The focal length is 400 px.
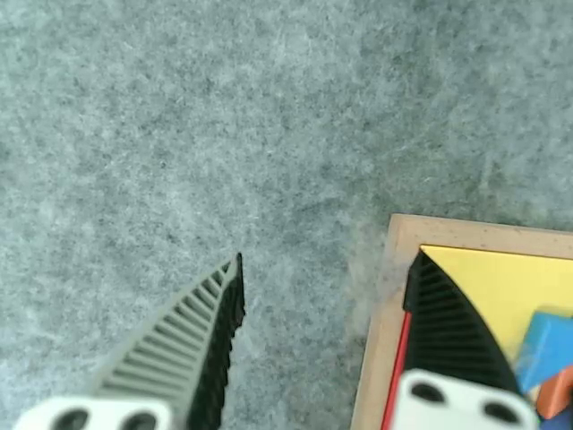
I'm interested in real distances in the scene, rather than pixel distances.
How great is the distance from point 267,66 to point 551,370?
0.169 metres

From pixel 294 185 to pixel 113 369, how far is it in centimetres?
8.9

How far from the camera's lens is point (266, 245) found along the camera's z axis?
0.155m

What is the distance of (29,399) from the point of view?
15.6 cm

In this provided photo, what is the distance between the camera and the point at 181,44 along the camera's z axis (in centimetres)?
13.7

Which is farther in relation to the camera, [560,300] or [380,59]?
[560,300]

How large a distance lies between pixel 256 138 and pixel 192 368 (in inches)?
3.44

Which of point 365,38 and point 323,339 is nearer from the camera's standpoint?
point 365,38

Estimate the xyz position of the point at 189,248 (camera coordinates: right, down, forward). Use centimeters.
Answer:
(-3.6, 1.2, 15.2)

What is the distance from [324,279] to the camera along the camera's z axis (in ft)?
0.527

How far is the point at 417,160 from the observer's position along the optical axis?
6.11 inches

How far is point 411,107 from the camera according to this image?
15.1cm

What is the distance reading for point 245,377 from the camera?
16.5cm

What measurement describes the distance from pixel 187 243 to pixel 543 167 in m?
0.143

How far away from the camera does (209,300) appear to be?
10.4cm

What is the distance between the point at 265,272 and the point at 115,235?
0.057 metres

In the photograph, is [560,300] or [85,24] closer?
[85,24]

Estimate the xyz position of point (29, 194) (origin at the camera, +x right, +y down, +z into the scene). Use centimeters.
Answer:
(-8.8, -0.7, 14.1)

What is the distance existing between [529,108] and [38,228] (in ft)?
0.617

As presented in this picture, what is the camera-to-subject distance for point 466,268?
162 mm

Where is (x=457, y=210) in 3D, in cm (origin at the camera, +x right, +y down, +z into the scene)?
(6.9, -0.2, 16.1)
